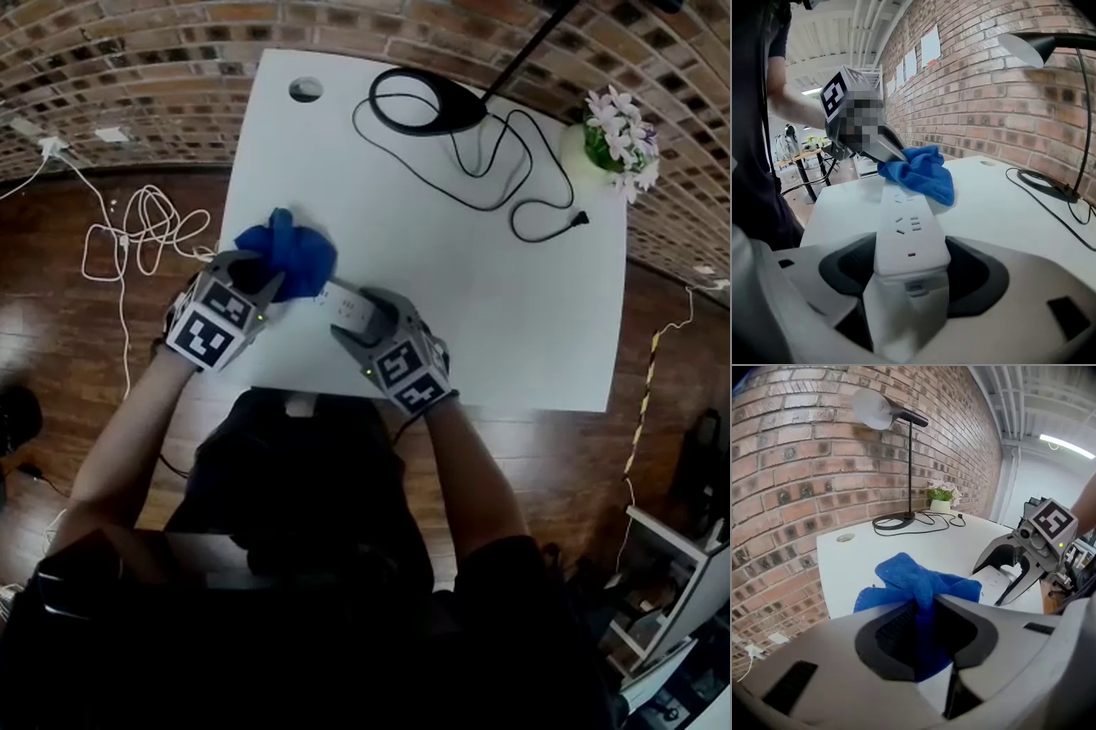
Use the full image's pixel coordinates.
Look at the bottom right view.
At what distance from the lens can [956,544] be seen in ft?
1.015

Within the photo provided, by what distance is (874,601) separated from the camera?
101 mm

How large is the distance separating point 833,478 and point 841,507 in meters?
0.103

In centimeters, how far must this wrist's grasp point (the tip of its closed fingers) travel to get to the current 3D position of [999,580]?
12.9

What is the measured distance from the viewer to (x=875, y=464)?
13.59 inches

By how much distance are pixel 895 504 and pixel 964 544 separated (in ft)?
1.220

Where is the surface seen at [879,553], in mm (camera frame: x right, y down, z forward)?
(-85, 13, 259)

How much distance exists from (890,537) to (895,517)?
161mm

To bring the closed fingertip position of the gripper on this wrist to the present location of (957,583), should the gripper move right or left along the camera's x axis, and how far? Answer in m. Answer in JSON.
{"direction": "right", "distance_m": 0.033}

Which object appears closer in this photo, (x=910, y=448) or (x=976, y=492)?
(x=910, y=448)

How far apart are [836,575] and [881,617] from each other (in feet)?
0.592

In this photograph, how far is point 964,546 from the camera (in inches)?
12.00

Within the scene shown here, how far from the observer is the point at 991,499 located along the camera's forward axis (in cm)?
222.7

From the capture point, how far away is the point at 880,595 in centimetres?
10.3

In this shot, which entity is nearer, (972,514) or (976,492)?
(976,492)

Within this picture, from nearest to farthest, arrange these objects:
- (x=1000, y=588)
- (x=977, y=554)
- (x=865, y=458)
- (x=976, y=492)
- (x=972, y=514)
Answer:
(x=1000, y=588) < (x=977, y=554) < (x=865, y=458) < (x=976, y=492) < (x=972, y=514)

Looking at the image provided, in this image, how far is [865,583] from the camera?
182mm

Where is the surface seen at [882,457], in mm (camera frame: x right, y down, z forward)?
(-135, -359, 346)

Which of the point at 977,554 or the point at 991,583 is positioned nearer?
the point at 991,583

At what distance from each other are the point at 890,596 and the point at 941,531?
32.5 centimetres

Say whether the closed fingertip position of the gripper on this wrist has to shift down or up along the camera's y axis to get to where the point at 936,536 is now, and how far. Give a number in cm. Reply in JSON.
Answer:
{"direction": "up", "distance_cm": 8.5}

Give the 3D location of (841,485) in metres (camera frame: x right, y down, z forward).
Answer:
(-0.257, -0.212, 0.303)

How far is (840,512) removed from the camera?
0.343m

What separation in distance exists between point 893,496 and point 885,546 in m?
0.301

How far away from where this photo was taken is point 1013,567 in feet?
0.722

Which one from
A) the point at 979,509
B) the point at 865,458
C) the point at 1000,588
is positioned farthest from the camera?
the point at 979,509

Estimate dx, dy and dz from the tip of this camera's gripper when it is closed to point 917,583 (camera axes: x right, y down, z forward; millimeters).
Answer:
(-14, -13, -9)
